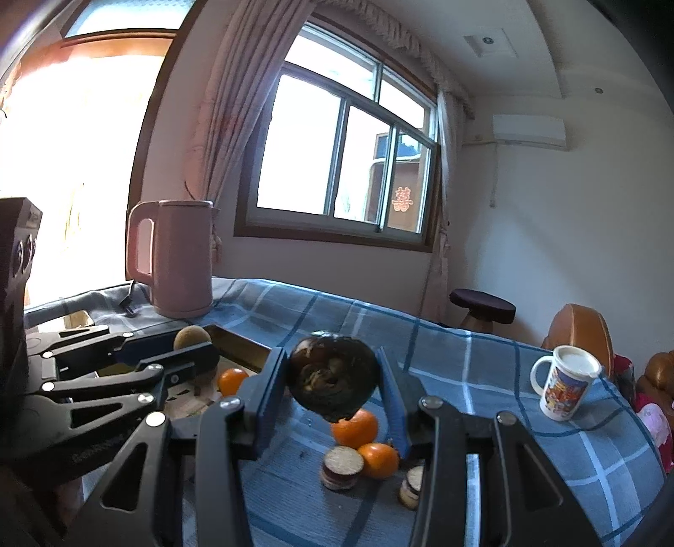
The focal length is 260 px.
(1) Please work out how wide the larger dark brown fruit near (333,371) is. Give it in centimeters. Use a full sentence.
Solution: For the larger dark brown fruit near (333,371), the width is 3.9 cm.
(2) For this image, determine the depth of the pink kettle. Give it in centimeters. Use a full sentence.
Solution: Judging by eye, the pink kettle is 42.9 cm from the camera.
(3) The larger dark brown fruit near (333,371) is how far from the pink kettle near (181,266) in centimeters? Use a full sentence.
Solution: The estimated distance from the larger dark brown fruit near (333,371) to the pink kettle near (181,266) is 43.8 cm.
